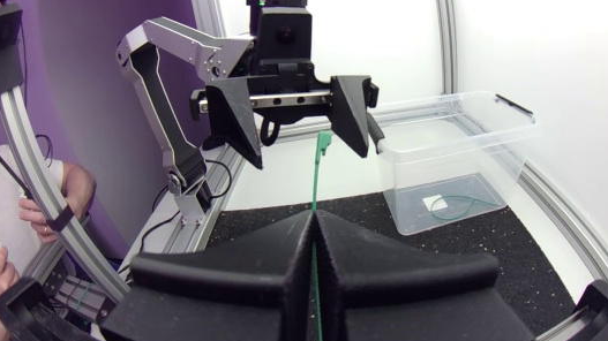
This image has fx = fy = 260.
Operator: Could you estimate how far the spot at (432, 165) is from the camera? Reply in plain English.
Robot: Roughly 32.0 cm from the viewpoint.
Operator: Could you estimate how far the spot at (260, 240) is from the camera? Reply in plain English.
Robot: Roughly 6.5 cm from the viewpoint.
Operator: Could you estimate how far the spot at (98, 224) is from the camera? Reply in plain English.
Robot: Roughly 124.4 cm from the viewpoint.
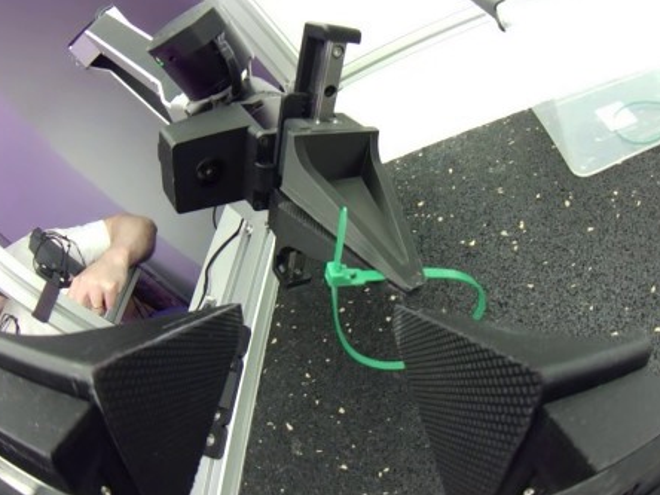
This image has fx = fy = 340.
Operator: Could you estimate how far the spot at (540, 259) is from the camera? Reply in plain English.
Robot: Roughly 24.5 cm from the viewpoint.
Operator: Could you estimate how far the spot at (497, 43) is from the camera? Reply in plain English.
Robot: Roughly 46.8 cm from the viewpoint.
Operator: Could you estimate how far the spot at (486, 75) is from the camera? Reply in plain English.
Robot: Roughly 43.8 cm from the viewpoint.
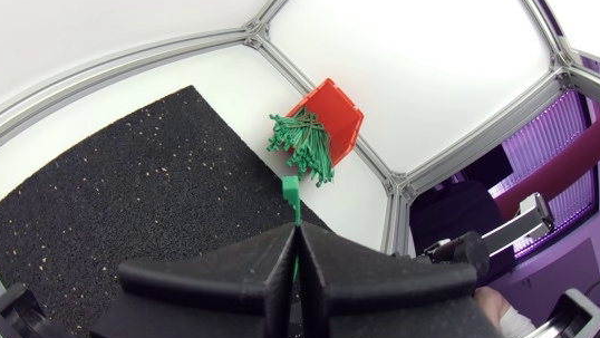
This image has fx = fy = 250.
Operator: Could you estimate how far the spot at (465, 129) is from the camera? Reply in plain English.
Robot: Roughly 67.1 cm from the viewpoint.
Operator: Could you estimate how far the spot at (88, 138) is from the camera? Reply in plain English.
Robot: Roughly 26.4 cm from the viewpoint.
Operator: Could you estimate how far the spot at (465, 187) is from the camera? Reply in plain English.
Robot: Roughly 90.8 cm from the viewpoint.
